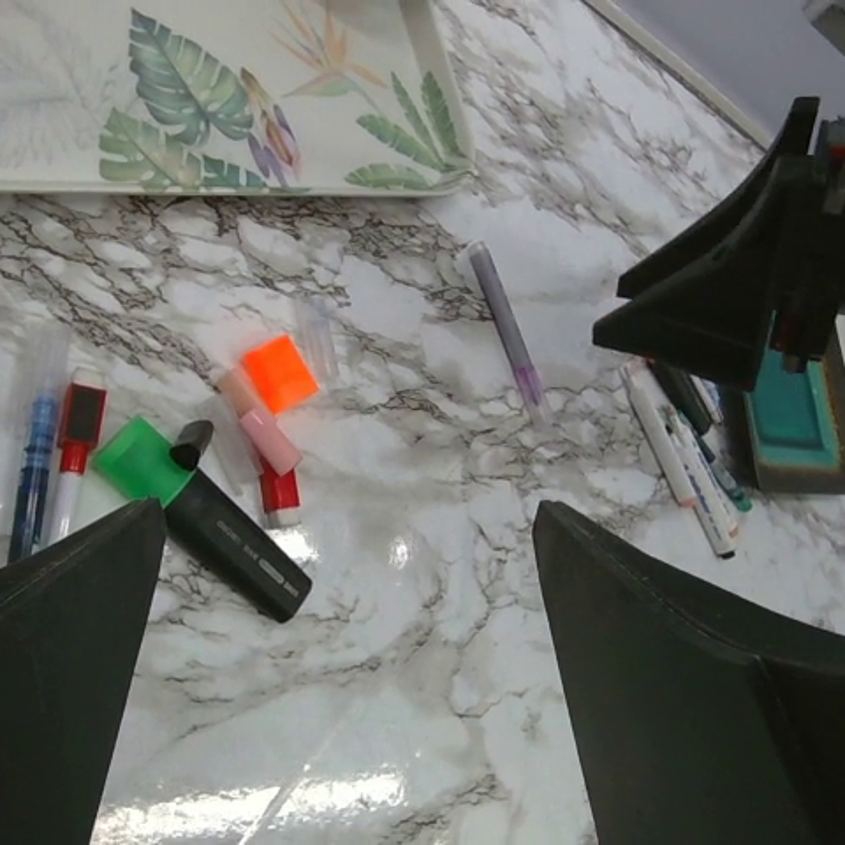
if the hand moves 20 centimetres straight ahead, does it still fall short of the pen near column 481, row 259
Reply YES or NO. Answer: YES
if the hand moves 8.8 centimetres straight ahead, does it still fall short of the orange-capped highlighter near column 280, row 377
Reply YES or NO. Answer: YES
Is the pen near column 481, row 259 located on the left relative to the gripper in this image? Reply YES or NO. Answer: NO
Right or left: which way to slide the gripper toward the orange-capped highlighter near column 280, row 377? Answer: left
